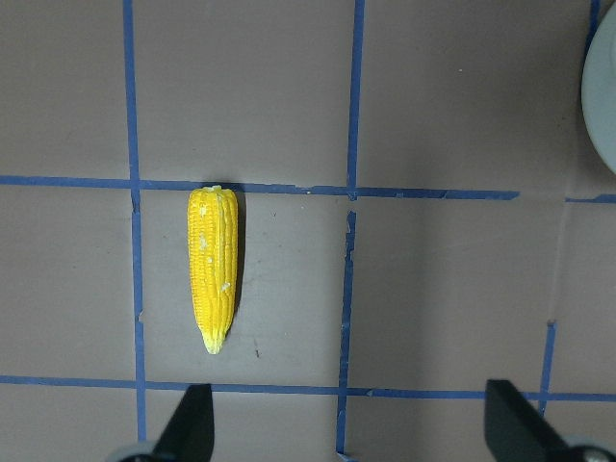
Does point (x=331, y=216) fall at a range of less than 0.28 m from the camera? no
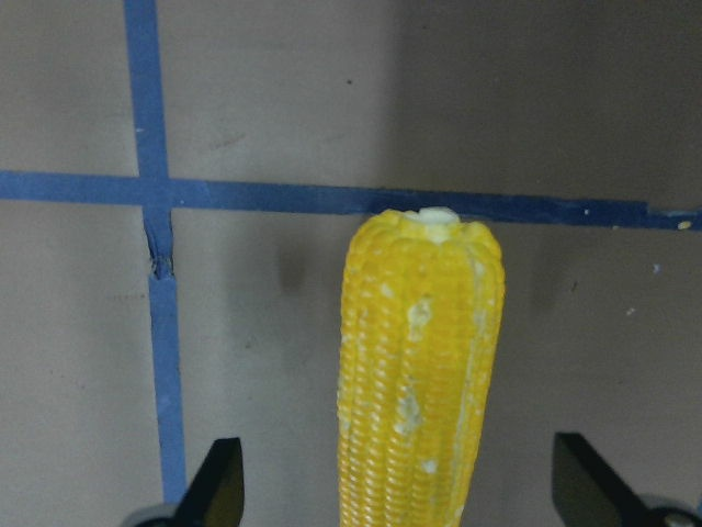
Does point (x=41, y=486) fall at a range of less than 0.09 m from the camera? no
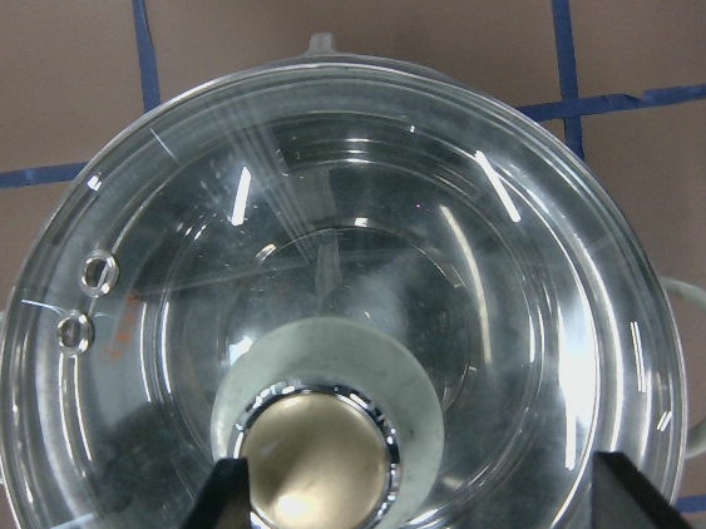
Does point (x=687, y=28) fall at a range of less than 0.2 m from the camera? no
